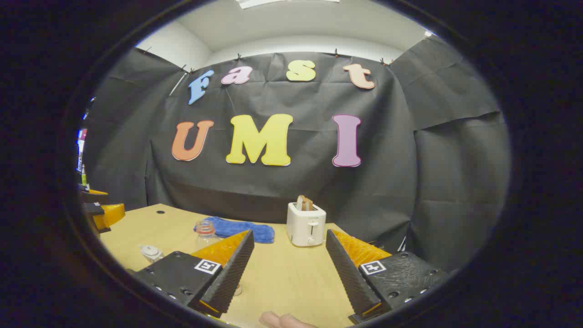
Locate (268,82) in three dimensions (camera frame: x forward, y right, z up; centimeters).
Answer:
(83.6, -16.3, 66.0)

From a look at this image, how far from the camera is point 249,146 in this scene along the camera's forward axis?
2.541ft

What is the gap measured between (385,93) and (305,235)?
97.6cm

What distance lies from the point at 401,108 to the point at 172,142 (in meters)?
1.598

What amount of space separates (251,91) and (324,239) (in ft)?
3.451

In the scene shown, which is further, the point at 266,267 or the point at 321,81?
the point at 321,81

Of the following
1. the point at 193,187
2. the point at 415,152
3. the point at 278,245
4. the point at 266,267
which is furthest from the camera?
the point at 193,187

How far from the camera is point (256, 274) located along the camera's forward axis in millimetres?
290

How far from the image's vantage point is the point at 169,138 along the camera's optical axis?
0.843 meters

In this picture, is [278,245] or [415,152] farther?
[415,152]

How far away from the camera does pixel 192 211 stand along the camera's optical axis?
75.6 cm

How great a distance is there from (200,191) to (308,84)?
40.27 inches

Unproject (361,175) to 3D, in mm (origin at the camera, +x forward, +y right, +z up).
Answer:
(696, 361, -47)

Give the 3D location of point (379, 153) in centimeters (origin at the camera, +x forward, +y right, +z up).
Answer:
(66.9, 45.7, 8.3)

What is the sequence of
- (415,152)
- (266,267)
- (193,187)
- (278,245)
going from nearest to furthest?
(266,267) → (278,245) → (415,152) → (193,187)

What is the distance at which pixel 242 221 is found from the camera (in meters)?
0.734

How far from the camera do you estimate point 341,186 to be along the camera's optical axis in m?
0.722

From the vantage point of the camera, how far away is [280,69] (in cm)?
84.0

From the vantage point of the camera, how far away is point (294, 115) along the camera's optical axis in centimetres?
77.5

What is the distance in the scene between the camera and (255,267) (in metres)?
0.325

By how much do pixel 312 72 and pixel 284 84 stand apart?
0.768 feet

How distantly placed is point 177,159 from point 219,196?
1.561 feet

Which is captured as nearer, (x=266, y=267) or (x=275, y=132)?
(x=266, y=267)
